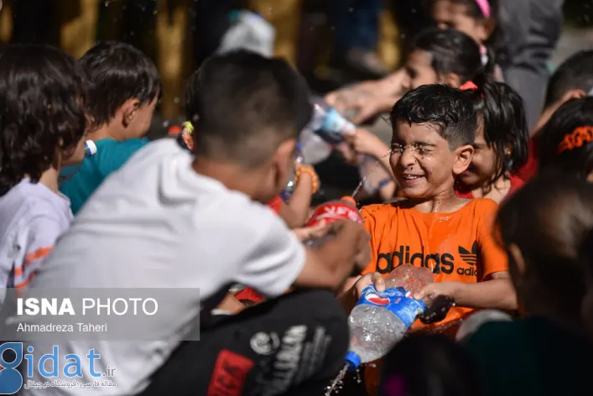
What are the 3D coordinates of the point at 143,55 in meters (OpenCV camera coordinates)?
(-0.69, -0.64, 7.78)

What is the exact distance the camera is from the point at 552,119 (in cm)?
844

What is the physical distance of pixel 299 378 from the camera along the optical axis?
4.84m

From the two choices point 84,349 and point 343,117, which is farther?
point 343,117

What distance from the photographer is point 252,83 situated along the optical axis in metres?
4.59

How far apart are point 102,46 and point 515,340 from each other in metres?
4.15

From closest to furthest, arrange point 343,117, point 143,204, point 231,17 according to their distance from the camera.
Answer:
point 143,204, point 343,117, point 231,17

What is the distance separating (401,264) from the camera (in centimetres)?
644

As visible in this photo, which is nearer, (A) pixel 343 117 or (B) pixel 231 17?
(A) pixel 343 117

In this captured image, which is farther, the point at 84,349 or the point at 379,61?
the point at 379,61

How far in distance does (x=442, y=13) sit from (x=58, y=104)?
586cm

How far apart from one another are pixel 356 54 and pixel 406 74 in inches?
307

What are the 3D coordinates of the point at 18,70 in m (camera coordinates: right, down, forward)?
(-0.85, -0.39, 5.28)

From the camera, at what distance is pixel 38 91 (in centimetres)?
531

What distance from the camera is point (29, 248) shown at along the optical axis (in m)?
4.96

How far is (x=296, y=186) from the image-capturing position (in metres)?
8.30

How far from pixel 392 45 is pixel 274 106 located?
12683 mm

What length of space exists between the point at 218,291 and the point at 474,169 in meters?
2.97

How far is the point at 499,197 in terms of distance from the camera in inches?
297

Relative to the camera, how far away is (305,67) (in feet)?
54.2

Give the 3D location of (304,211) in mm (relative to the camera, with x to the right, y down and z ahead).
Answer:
(34, 59, 7828)

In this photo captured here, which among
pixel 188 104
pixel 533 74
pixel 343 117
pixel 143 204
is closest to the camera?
pixel 143 204

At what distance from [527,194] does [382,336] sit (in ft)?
5.89
